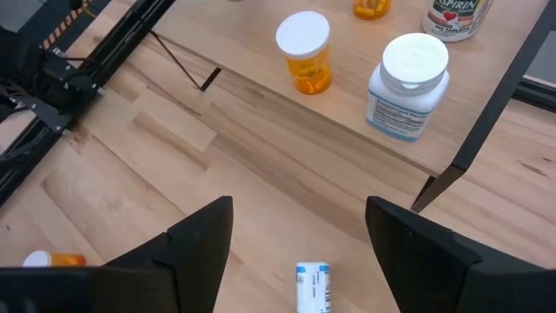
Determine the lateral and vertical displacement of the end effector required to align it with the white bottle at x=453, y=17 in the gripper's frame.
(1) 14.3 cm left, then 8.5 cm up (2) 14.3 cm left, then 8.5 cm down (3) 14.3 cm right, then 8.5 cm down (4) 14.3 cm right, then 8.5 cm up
(4) 14.3 cm right, then 8.5 cm up
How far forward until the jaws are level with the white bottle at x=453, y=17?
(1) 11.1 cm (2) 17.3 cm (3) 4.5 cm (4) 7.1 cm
(2) 17.3 cm
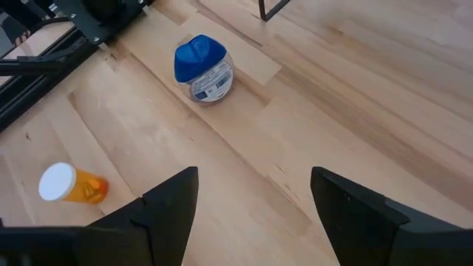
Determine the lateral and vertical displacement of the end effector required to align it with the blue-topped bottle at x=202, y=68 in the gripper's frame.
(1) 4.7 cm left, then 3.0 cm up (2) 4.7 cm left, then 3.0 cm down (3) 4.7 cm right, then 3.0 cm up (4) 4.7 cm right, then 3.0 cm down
(1) 4.7 cm left, then 3.0 cm up
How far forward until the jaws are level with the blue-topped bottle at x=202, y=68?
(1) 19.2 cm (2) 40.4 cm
(1) 19.2 cm
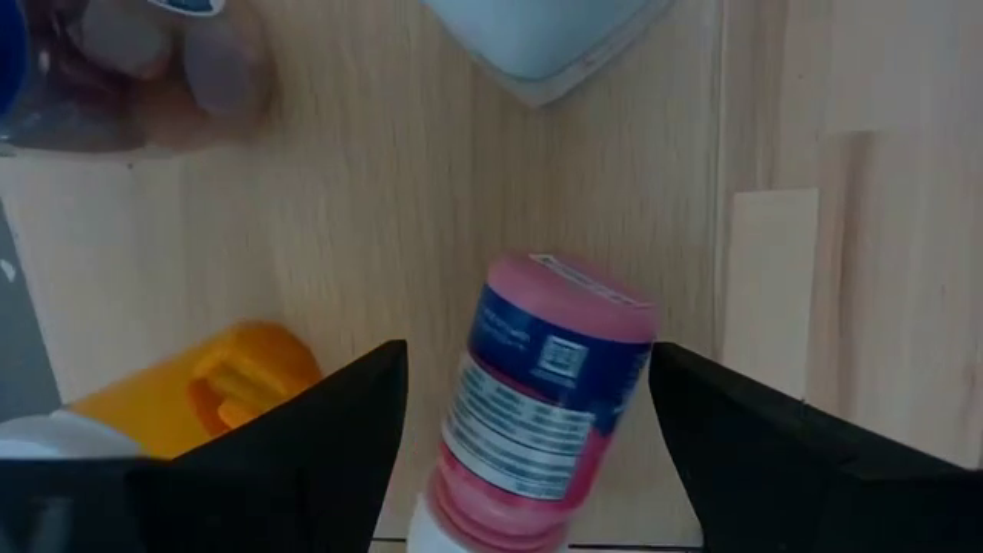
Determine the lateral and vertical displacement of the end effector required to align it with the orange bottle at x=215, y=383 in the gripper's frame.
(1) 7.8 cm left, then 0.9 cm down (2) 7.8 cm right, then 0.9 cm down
(1) 7.8 cm left, then 0.9 cm down
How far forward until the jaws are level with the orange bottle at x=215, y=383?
0.7 cm
